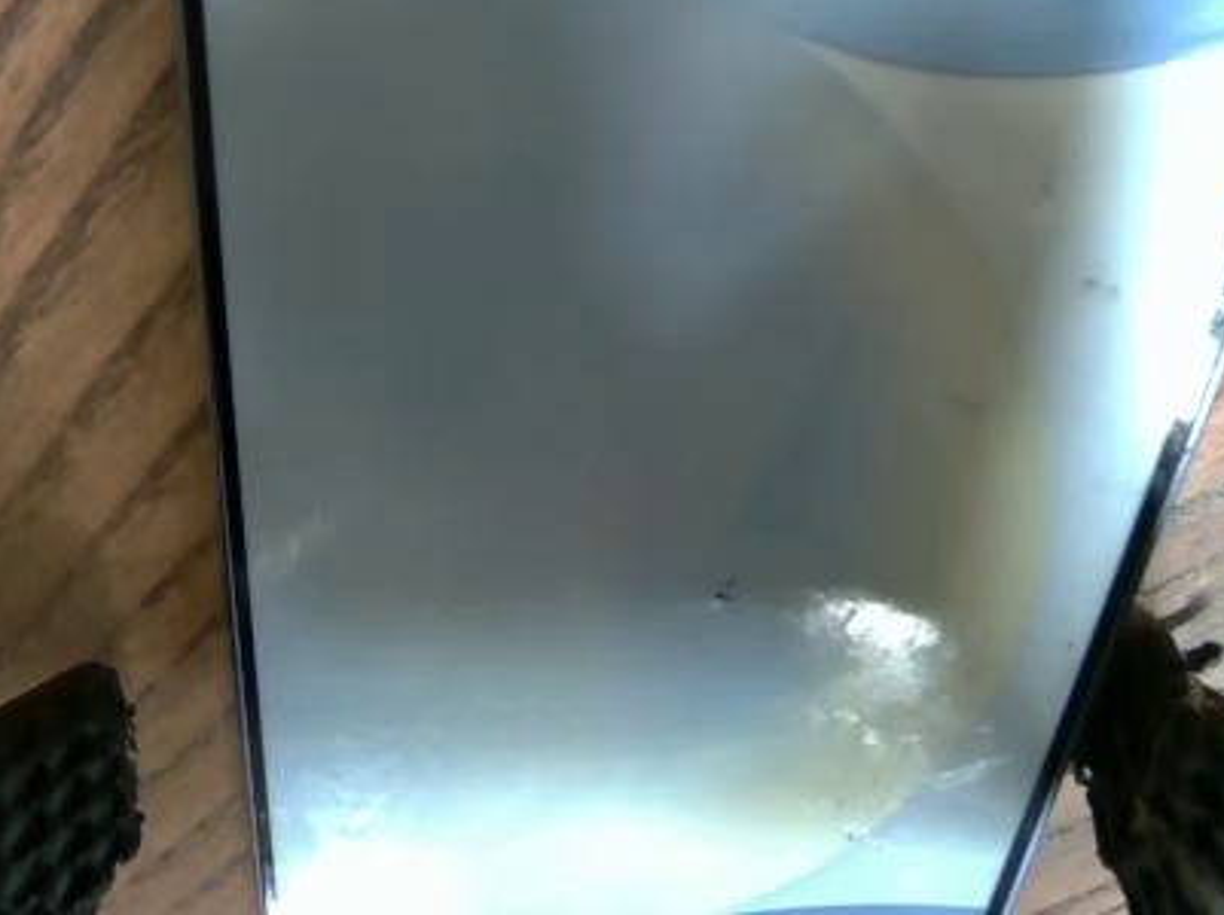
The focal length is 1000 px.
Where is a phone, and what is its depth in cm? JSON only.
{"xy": [752, 132], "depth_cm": 6.9}
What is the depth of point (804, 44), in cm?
6.6
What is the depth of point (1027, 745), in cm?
9.1
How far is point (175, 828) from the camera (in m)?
0.11
